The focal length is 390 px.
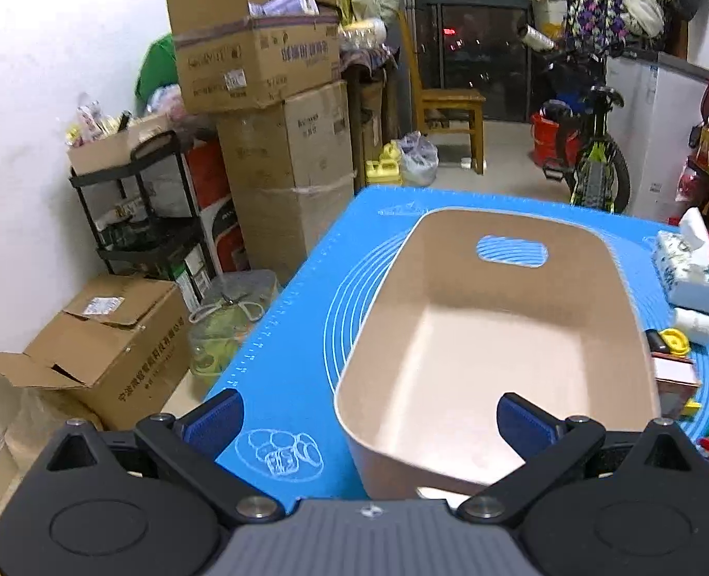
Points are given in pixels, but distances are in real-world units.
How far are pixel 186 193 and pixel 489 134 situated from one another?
2.45 metres

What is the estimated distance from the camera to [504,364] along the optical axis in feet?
1.22

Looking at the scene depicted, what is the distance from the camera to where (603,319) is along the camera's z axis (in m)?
0.31

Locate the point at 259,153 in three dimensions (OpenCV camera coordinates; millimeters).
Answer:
(-270, -379, 1027)

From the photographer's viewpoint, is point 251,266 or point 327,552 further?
point 251,266

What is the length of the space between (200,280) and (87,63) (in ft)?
2.85

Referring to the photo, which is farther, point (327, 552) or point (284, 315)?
point (284, 315)

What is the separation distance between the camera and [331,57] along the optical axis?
109.0 centimetres

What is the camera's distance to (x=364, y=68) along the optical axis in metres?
1.16

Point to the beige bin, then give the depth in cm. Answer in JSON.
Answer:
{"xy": [496, 336], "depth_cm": 40.5}

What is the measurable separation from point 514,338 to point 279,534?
0.40 meters

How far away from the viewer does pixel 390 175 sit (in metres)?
1.62

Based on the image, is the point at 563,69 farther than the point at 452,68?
No

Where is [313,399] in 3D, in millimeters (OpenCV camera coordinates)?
(-40, 107, 363)

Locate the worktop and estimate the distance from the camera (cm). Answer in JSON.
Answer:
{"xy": [289, 326], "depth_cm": 45.6}

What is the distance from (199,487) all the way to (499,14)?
3.45m

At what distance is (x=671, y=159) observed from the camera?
1110mm

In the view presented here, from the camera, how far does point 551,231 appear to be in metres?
0.38

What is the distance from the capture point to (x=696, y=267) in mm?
374
